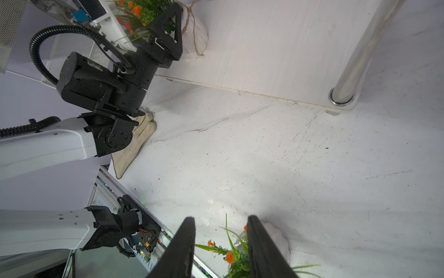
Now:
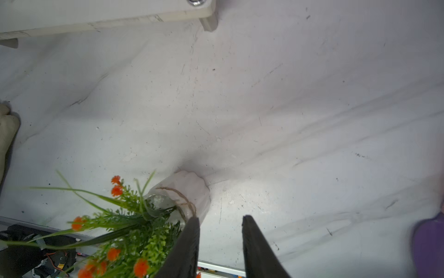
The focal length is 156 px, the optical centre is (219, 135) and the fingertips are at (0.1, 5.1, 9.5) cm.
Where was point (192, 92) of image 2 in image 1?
[298, 159]
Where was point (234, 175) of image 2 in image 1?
[323, 254]
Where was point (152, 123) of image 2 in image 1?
[253, 170]
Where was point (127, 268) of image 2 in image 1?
out of view
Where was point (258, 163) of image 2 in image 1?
[356, 257]
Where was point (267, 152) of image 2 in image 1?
[370, 251]
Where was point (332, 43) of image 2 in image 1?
out of view
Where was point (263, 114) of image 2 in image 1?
[375, 210]
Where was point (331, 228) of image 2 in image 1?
out of view
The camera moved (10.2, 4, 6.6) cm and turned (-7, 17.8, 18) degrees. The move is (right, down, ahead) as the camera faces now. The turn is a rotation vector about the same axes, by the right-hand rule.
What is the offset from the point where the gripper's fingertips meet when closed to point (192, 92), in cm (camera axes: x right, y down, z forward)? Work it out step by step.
Match in image 1: (298, 159)
Lens distortion: small
Without the rotation = (298, 159) rotated by (7, -17.8, -18) degrees = (245, 123)
Parallax in x = 245 − 192 = 53 px
Pixels from centre = 245 − 219 = 26 px
Depth = (focal length × move right − pixels from centre × move ahead) ÷ parallax = (156 × 10.2 − 26 × 6.6) ÷ 53 = (1591.2 − 171.6) ÷ 53 = 1419.6 ÷ 53 = 26.8 cm
Right of the camera ≈ -4.6 cm
Down from the camera ≈ -6.9 cm
From the fingertips = (right, down, depth) − fingertips = (-4.6, -6.9, 26.8) − (0.1, 5.1, 9.5) = (-4.7, -12.0, 17.3) cm
Between the fingers? no
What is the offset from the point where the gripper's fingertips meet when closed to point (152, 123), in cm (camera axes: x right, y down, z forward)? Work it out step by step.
Match in image 1: (253, 170)
Lens distortion: small
Without the rotation = (253, 170) rotated by (7, -17.8, -18) degrees = (210, 146)
Parallax in x = 210 − 152 = 58 px
Pixels from centre = 210 − 219 = -9 px
Depth = (focal length × move right − pixels from centre × move ahead) ÷ parallax = (156 × 10.2 − (-9) × 6.6) ÷ 58 = (1591.2 − (-59.4)) ÷ 58 = 1650.6 ÷ 58 = 28.5 cm
Right of the camera = (x − centre x) × depth ÷ focal length = (152 − 219) × 28.5 ÷ 156 = -12.2 cm
Down from the camera = (y − centre y) × depth ÷ focal length = (123 − 135) × 28.5 ÷ 156 = -2.2 cm
From the fingertips = (right, down, depth) − fingertips = (-12.2, -2.2, 28.5) − (0.1, 5.1, 9.5) = (-12.3, -7.3, 19.0) cm
Between the fingers? no
